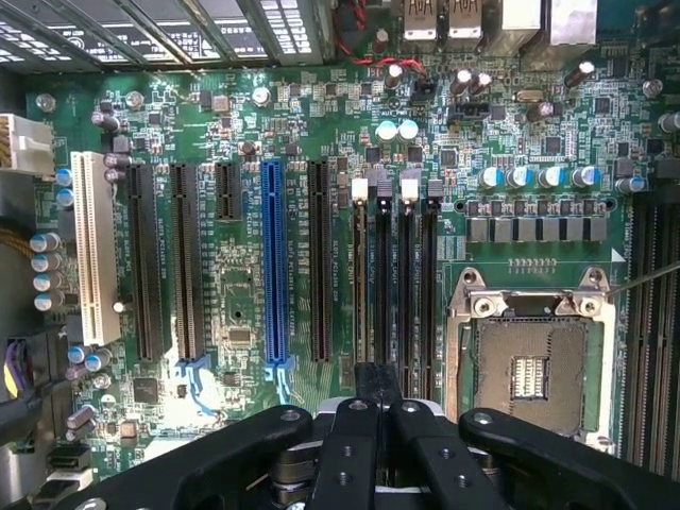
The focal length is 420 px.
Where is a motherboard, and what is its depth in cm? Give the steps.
Location: (270, 228)
Edge pixels: (62, 278), (630, 245)
Span in pixels = √((630 - 62)² + (278 - 245)²) = 569 px
Actual span ≈ 26.1 cm
Distance = focal length · actual span / span in pixels = 420 · 26.1 / 569 = 19.3 cm
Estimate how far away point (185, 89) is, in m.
0.186
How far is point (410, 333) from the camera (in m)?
0.190
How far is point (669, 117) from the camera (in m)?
0.177
